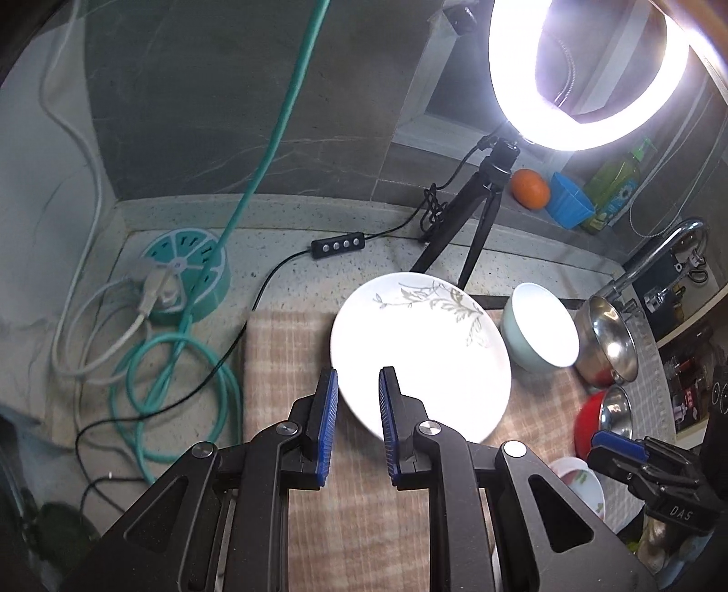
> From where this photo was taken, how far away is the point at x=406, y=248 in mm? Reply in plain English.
The point at x=406, y=248 has a depth from the camera of 388 mm.
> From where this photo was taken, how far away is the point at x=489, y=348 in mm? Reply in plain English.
The point at x=489, y=348 has a depth from the camera of 270 mm.
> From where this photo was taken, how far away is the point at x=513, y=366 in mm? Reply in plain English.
The point at x=513, y=366 has a depth from the camera of 286 mm.
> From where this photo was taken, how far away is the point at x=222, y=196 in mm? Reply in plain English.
The point at x=222, y=196 has a depth from the camera of 300 mm.
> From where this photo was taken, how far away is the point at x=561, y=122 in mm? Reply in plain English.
The point at x=561, y=122 has a depth from the camera of 156 mm.
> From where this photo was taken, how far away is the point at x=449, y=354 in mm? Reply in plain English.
The point at x=449, y=354 has a depth from the camera of 277 mm.
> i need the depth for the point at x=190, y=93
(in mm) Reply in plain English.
The point at x=190, y=93 is at a depth of 182 mm.
